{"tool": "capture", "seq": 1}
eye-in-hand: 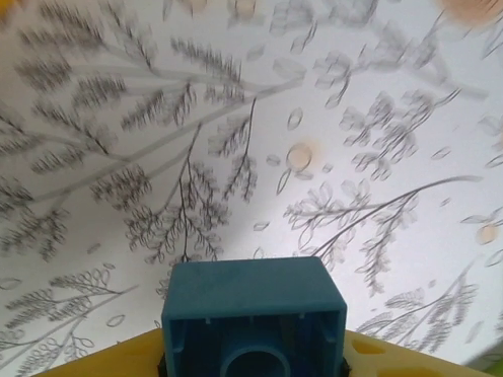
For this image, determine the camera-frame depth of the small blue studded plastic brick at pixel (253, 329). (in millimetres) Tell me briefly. Around 75 millimeters.
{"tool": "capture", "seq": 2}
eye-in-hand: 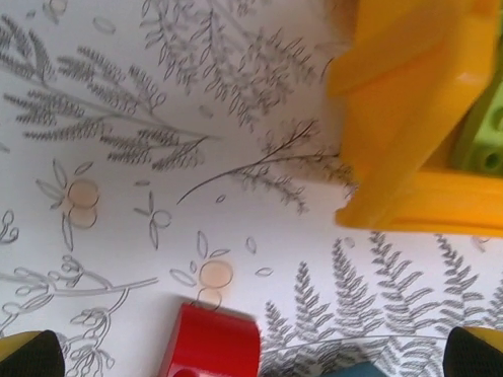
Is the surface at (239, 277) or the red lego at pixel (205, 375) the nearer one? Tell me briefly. The red lego at pixel (205, 375), it seems.
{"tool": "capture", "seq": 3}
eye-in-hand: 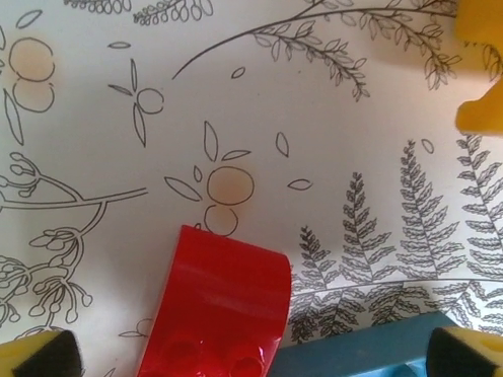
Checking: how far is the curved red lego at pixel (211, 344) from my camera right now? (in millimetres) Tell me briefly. Around 97 millimeters.
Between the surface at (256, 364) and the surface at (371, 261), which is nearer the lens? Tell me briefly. The surface at (256, 364), it seems.
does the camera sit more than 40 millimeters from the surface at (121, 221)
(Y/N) Y
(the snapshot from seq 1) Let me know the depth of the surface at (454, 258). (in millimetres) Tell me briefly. The camera is 163 millimeters from the surface at (454, 258).
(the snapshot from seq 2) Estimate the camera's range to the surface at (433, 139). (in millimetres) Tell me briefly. About 100 millimeters from the camera.
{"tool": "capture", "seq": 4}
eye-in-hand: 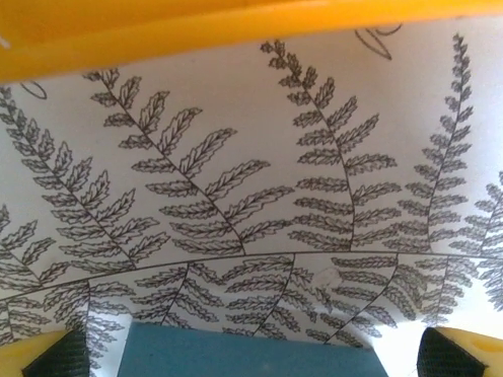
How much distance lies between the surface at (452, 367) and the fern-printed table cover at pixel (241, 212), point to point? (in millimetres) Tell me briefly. I get 54 millimeters.
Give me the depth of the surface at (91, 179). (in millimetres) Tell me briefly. Its depth is about 81 millimeters.
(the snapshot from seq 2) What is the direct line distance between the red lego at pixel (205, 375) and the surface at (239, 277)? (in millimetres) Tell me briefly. About 39 millimeters, straight-line.
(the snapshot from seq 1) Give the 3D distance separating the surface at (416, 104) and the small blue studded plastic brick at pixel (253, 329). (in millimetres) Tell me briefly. It comes to 115 millimeters.
